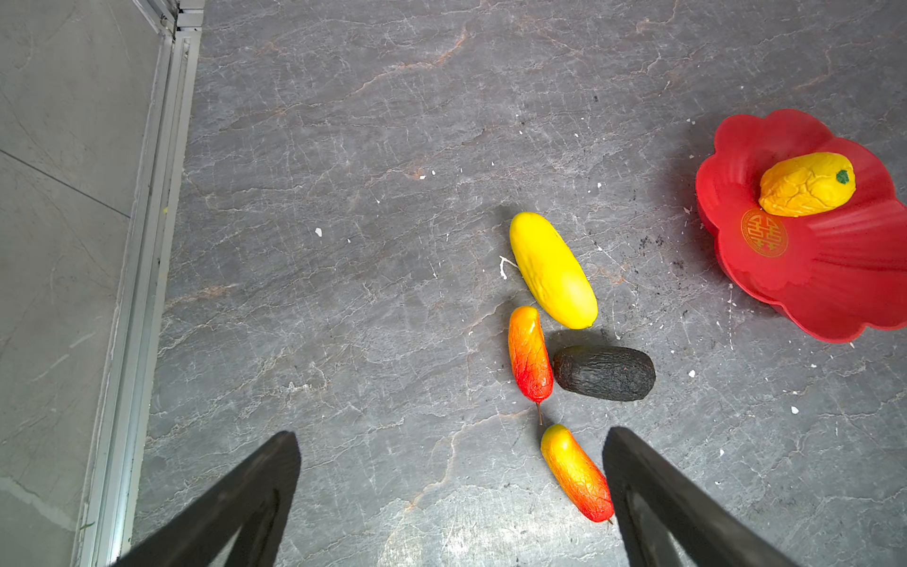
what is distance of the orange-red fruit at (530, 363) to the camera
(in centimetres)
29.5 cm

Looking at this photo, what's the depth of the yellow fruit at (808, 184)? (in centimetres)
34.1 cm

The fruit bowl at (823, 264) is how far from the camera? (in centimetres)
36.5 cm

